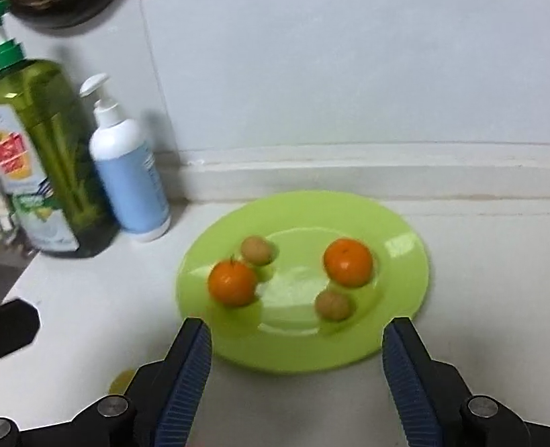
Query: How much larger is the depth of pixel <519, 354> than that of pixel <193, 361>? Reply in plain English.
Result: The additional distance from the camera to pixel <519, 354>, beyond pixel <193, 361>, is 0.163 m.
Query: Which of pixel <398, 305> or pixel <424, 180> is the shorter distance from the camera? Reply in plain English.
Result: Of pixel <398, 305> and pixel <424, 180>, nearest the camera position is pixel <398, 305>.
Query: What's the range from the camera to pixel <49, 64>? Reply in plain English.
Result: Pixel <49, 64> lies at roughly 0.354 m from the camera.
Query: How far off is pixel <223, 305> from whoever took this picture? Reply in plain English.
Result: Looking through the camera, pixel <223, 305> is about 0.344 m away.
Query: Estimate how far from the lens pixel <135, 135> is. Reply in plain English.
Result: Relative to the camera, pixel <135, 135> sits at a depth of 0.387 m.
